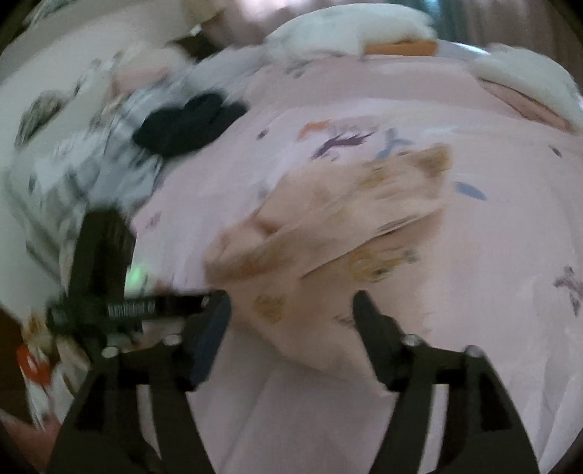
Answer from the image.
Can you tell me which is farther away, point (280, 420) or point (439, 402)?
It's point (280, 420).
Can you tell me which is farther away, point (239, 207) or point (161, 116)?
It's point (161, 116).
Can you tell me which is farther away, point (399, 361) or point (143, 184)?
It's point (143, 184).
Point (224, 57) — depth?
Estimated at 70.2 centimetres.
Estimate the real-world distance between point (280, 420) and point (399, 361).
~10.1 centimetres
